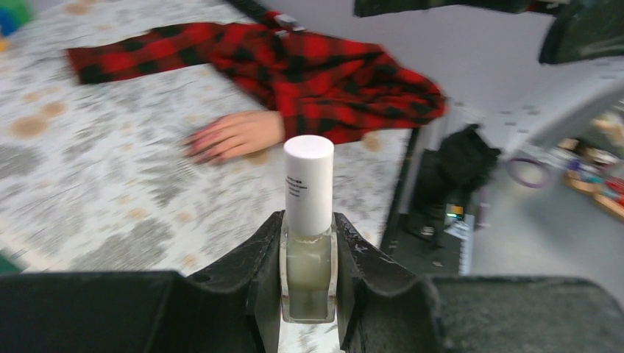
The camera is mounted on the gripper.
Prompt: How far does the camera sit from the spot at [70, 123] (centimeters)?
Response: 45.7

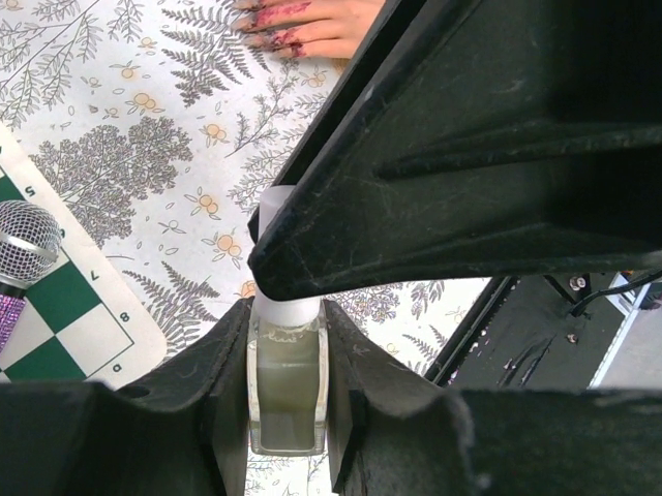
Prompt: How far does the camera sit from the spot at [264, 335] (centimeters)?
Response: 10.7

